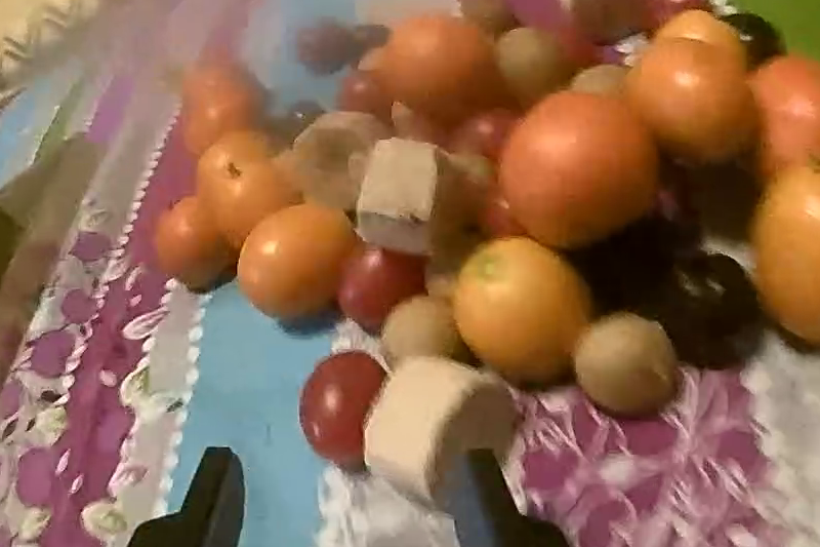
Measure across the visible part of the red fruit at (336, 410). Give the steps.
True span ≈ 3.1 cm
Edges: (324, 460), (352, 350)
Span in the image = √((352 − 324)² + (460 − 350)²) = 114 px
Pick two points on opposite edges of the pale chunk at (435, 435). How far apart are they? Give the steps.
True span ≈ 3.3 cm
Edges: (406, 493), (471, 367)
Span in the image = √((471 − 406)² + (493 − 367)²) = 142 px
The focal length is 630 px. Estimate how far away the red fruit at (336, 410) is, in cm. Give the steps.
Depth = focal length × true span / span in the image = 630 × 3.1 / 114 = 17.1 cm
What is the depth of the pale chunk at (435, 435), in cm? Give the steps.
Depth = focal length × true span / span in the image = 630 × 3.3 / 142 = 14.6 cm
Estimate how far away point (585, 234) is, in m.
0.14
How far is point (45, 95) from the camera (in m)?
0.59
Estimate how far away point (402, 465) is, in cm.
14.2
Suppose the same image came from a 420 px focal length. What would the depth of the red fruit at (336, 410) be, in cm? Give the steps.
Depth = focal length × true span / span in the image = 420 × 3.1 / 114 = 11.4 cm
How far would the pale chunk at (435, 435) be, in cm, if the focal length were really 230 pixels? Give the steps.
Depth = focal length × true span / span in the image = 230 × 3.3 / 142 = 5.3 cm
